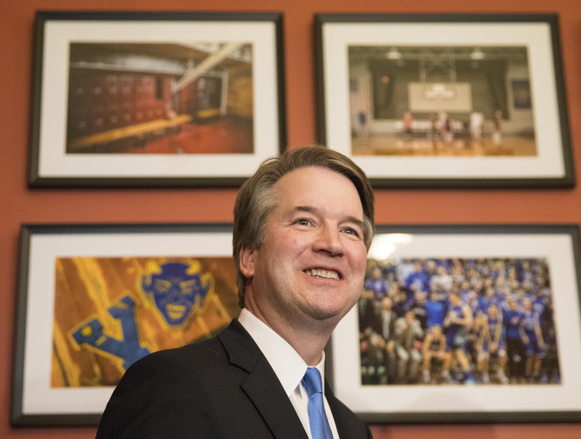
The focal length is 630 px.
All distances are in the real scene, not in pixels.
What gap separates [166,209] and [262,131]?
456mm

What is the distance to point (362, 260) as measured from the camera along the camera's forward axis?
1731mm

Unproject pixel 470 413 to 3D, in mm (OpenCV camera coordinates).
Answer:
(616, 663, 2164)

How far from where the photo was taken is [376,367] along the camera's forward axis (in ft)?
7.20

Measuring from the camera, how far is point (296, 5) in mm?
2525

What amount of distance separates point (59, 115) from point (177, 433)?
1517mm

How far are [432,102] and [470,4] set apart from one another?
1.63ft

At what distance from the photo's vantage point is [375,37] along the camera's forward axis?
2.48m

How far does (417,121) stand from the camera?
7.95ft

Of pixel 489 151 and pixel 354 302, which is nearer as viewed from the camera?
pixel 354 302

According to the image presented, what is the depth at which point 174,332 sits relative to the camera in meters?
2.16

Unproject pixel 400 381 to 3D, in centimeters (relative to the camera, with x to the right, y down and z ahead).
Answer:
(38, 56, 219)

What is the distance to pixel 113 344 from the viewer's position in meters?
2.14

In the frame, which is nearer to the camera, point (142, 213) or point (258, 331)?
point (258, 331)

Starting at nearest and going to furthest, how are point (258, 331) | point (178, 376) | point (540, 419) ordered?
1. point (178, 376)
2. point (258, 331)
3. point (540, 419)

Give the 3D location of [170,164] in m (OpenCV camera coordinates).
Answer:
(-0.44, -0.20, 2.31)

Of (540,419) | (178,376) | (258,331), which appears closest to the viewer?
(178,376)

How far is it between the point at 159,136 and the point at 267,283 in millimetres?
946

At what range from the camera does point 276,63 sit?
2422 millimetres

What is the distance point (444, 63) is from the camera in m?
2.48

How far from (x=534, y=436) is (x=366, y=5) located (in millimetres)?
1748

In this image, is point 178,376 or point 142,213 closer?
point 178,376

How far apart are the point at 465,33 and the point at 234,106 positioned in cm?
98
